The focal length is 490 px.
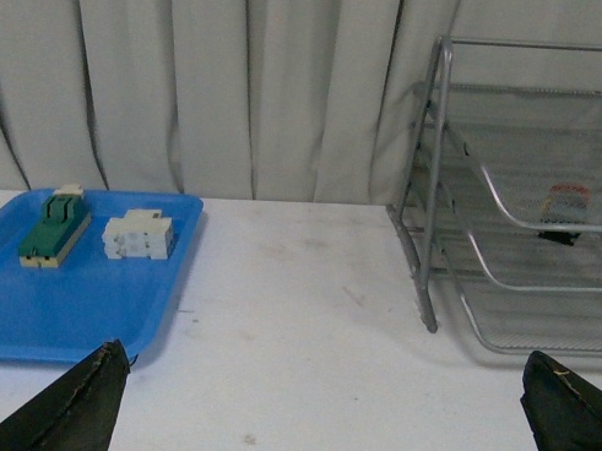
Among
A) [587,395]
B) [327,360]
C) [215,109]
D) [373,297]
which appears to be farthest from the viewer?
[215,109]

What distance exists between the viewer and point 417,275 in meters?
0.584

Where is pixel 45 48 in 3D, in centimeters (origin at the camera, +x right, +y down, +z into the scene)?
(-32.8, -22.8, 61.7)

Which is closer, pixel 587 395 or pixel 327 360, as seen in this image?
pixel 587 395

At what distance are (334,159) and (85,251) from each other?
1.184ft

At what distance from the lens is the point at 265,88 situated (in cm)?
65.0

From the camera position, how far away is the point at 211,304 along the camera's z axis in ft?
1.729

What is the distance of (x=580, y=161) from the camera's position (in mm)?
672

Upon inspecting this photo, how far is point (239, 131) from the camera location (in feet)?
2.256

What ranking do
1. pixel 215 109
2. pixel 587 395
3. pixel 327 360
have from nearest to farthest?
pixel 587 395 → pixel 327 360 → pixel 215 109

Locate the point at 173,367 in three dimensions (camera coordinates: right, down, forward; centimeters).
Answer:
(-11.7, 13.1, 44.0)

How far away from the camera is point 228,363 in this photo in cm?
45.0

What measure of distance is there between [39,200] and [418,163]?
1.756 feet

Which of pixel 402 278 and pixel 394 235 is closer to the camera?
pixel 402 278

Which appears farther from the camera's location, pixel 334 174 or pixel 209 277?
pixel 334 174

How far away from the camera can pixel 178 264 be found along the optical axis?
1.801 feet

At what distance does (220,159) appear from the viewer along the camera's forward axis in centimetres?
71.2

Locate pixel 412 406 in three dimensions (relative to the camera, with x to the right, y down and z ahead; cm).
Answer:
(9.6, 15.6, 42.0)

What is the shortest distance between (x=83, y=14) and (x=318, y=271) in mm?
427

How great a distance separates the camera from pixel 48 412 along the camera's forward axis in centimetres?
7.2

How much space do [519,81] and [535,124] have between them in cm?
6.9

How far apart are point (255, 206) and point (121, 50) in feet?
0.923

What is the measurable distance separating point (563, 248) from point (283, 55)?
44.6 cm
